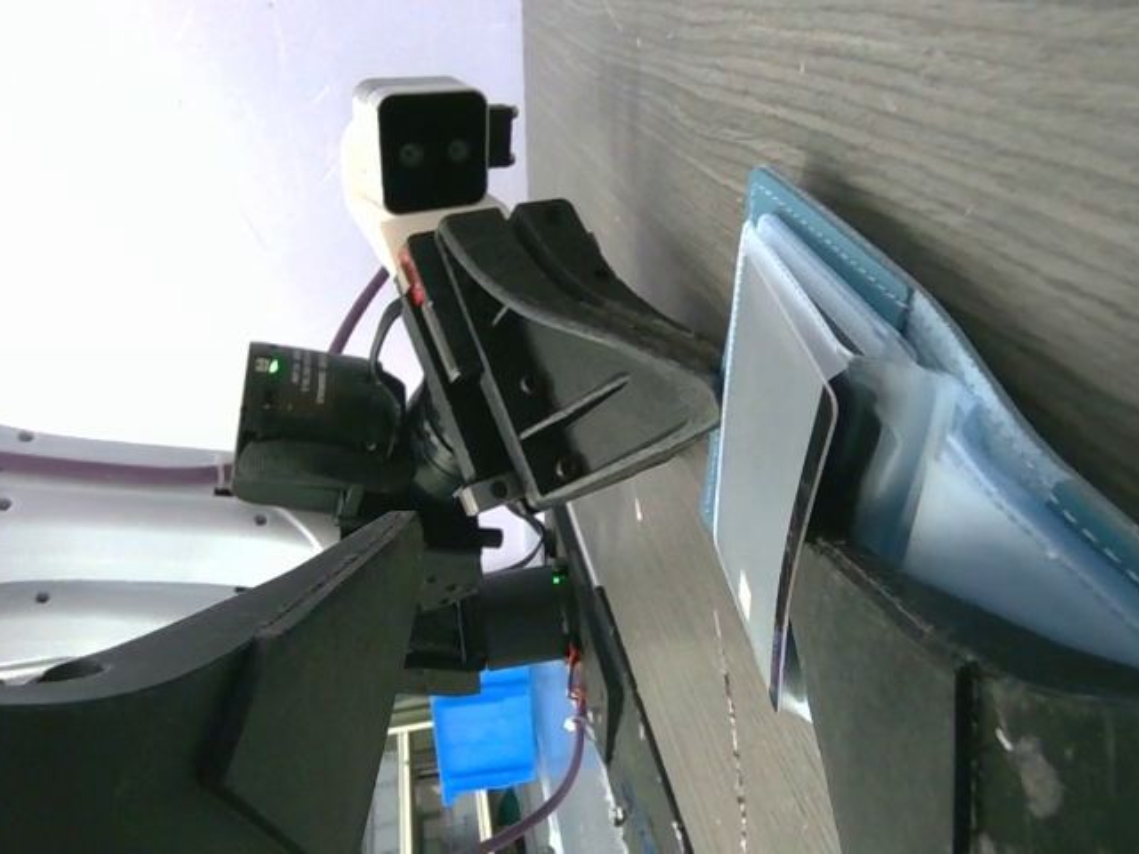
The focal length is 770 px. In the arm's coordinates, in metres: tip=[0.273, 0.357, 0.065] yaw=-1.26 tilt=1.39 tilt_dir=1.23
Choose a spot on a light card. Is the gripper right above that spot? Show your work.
Light card: pixel (767, 445)
Where the gripper would land: (749, 517)
Error right in the image ~ 0.009 m
Error up in the image ~ 0.017 m
Image right, in the arm's axes = (cos(yaw), sin(yaw)) = (cos(-1.26), sin(-1.26)) = (0.306, -0.952)
Image up, in the arm's axes = (-sin(yaw), cos(yaw)) = (0.952, 0.306)
Move = error right * image right + error up * image up = 0.009 * (0.306, -0.952) + 0.017 * (0.952, 0.306) = (0.019, -0.003) m
Goal = tip + move = (0.273, 0.357) + (0.019, -0.003) = (0.292, 0.354) m
Distance to move = sqrt(0.019**2 + (-0.003)**2) = 0.019 m
Lined up (within 0.02 m)? 0.019 < 0.02, so yes
